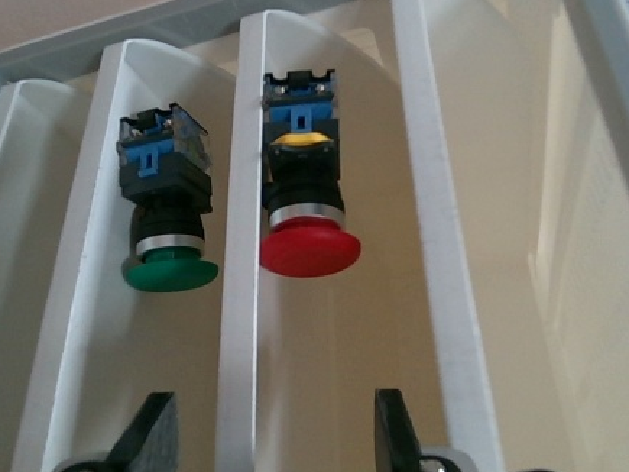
Q: What's the camera's distance to the red button (meters)?
A: 0.200
